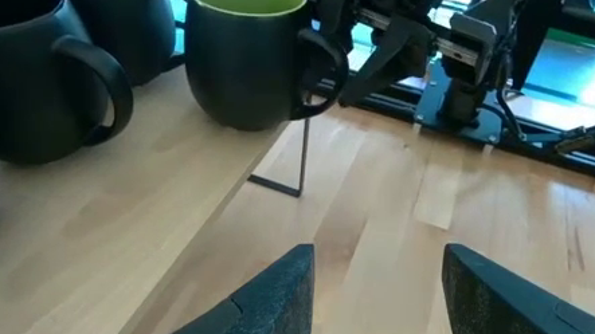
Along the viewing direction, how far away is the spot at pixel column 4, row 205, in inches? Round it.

approximately 12 in

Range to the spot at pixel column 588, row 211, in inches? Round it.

approximately 21 in

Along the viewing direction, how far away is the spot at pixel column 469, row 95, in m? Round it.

approximately 0.60 m

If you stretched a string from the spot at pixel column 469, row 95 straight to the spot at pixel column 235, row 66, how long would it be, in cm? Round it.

approximately 40 cm

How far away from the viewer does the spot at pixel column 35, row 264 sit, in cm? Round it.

approximately 27 cm

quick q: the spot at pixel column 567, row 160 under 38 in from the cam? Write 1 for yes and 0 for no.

1

